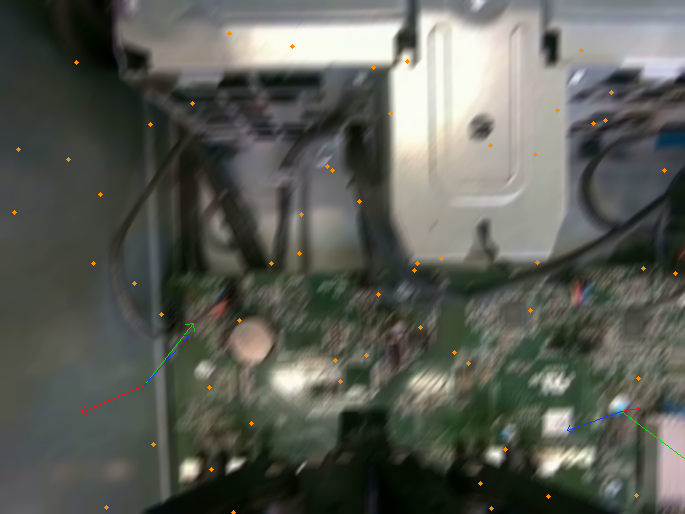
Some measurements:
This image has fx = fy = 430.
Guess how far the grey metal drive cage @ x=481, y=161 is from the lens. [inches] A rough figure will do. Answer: About 4 in from the camera.
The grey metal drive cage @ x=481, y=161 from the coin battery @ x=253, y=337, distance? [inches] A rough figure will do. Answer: It's about 5 in.
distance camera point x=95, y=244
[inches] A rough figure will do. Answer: I'd say 6 in.
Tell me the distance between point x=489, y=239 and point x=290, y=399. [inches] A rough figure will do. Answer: About 5 in, straight-line.
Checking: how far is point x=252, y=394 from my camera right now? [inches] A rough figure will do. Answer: I'd say 8 in.
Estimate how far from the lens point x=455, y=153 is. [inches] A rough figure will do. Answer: 4 in.
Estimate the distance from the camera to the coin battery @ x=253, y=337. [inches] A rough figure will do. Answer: I'd say 8 in.
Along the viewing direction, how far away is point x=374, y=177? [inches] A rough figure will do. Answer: 5 in or so.
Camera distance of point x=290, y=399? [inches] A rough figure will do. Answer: Point x=290, y=399 sits about 8 in away.
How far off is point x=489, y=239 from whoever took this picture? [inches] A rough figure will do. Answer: Close to 5 in.
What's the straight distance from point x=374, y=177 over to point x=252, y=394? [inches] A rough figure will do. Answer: I get 5 in.
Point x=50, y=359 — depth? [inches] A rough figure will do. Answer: Depth: 5 in.
